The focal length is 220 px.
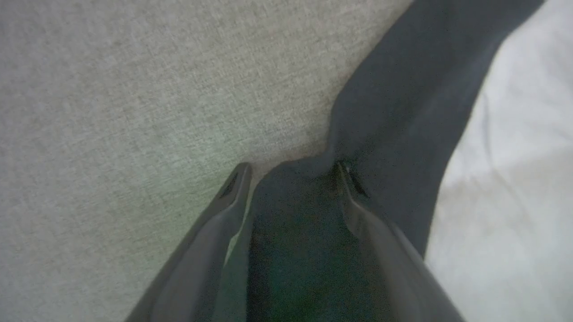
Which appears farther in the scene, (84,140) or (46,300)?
(46,300)

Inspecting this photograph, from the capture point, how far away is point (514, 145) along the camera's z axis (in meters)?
0.099

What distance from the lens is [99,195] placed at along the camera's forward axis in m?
0.113

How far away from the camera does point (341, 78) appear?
3.85 inches

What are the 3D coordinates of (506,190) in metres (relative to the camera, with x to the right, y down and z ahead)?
(0.111, 0.019, 0.104)

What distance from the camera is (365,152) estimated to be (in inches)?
4.28

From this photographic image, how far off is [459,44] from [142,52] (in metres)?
0.143

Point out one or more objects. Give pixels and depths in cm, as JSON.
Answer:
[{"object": "black sleeve", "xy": [403, 103], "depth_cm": 10.3}]

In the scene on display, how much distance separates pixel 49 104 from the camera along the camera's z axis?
105 mm

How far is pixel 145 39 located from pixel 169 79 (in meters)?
0.020

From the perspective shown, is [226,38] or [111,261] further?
[111,261]

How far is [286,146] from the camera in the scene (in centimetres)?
10.7

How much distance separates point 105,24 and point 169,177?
0.247 feet

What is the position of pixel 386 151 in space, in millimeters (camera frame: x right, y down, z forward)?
(50, 0, 108)

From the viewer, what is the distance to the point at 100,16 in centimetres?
9.4

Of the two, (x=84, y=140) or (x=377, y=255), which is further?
(x=84, y=140)

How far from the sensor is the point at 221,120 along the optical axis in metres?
0.105

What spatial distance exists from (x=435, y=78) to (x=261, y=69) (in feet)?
0.262
